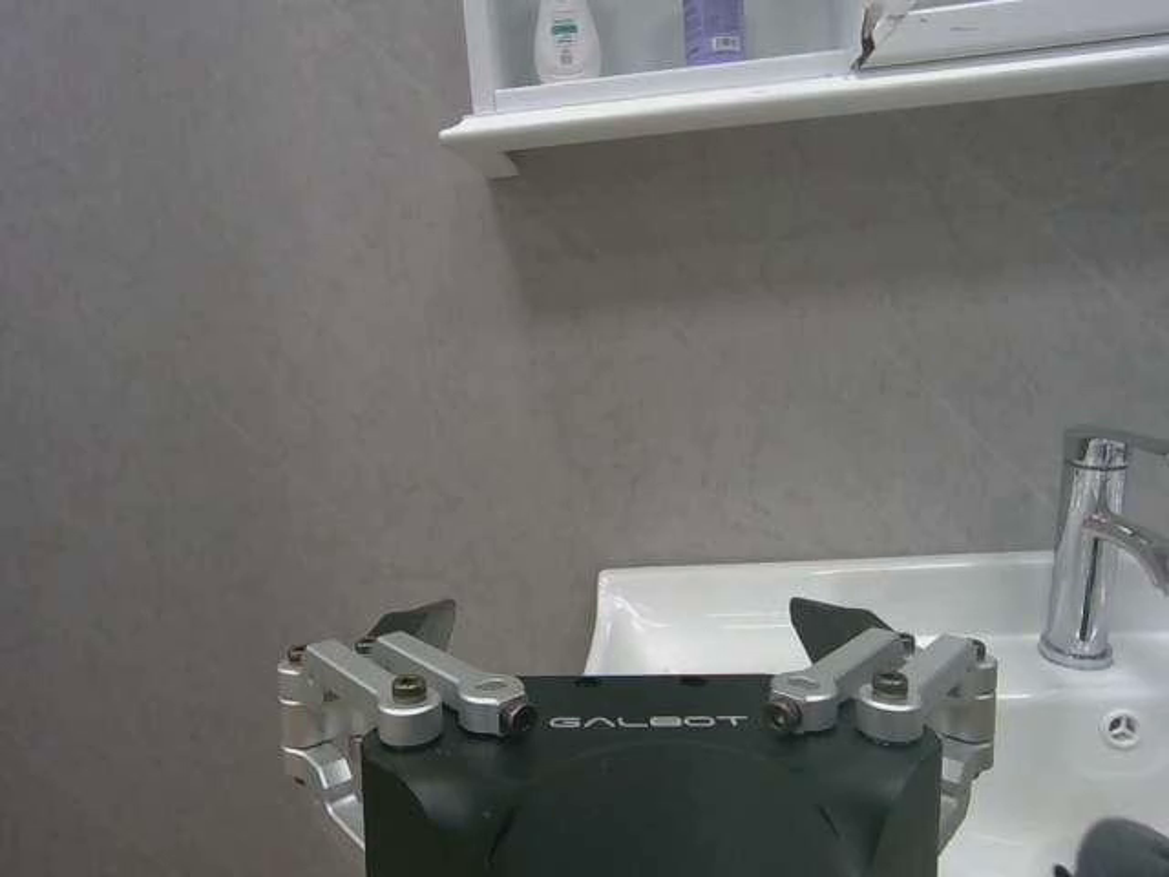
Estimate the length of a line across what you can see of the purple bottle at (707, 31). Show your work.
Real size ≈ 4.3 cm
Edge pixels: (686, 33), (745, 30)
Size in pixels = √((745 - 686)² + (33 - 30)²) = 59 px
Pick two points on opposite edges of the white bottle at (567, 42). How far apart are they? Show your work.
Real size ≈ 4.6 cm
Edge pixels: (536, 42), (598, 42)
Size in pixels = 598 - 536 = 62 px
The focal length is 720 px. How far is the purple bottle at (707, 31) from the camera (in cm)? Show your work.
Distance from the camera = focal length × real size / size in pixels = 720 × 4.3 / 59 = 52.5 cm
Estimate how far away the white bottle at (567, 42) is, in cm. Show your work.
Distance from the camera = focal length × real size / size in pixels = 720 × 4.6 / 62 = 53.4 cm
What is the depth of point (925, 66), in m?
0.484
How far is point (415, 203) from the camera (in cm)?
65.7
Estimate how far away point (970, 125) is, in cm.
58.5
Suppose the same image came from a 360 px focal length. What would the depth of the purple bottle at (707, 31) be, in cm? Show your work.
Distance from the camera = focal length × real size / size in pixels = 360 × 4.3 / 59 = 26.2 cm
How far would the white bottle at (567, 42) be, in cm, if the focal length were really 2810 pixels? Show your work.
Distance from the camera = focal length × real size / size in pixels = 2810 × 4.6 / 62 = 208.5 cm
